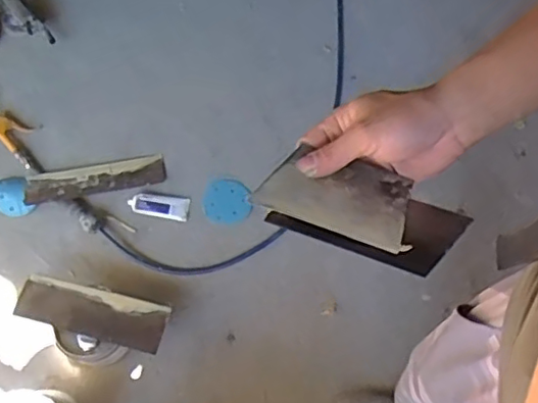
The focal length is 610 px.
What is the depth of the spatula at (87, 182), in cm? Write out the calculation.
Endpoints: (24, 191), (165, 169)
Physical size ≈ 35.5 cm
Size in pixels = √((165 - 24)² + (191 - 169)²) = 143 px
Distance = focal length · physical size / size in pixels = 610 · 35.5 / 143 = 151.4 cm
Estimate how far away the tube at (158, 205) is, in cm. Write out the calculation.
Endpoints: (127, 201), (189, 210)
Physical size ≈ 15.4 cm
Size in pixels = √((189 - 127)² + (210 - 201)²) = 63 px
Distance = focal length · physical size / size in pixels = 610 · 15.4 / 63 = 149.1 cm
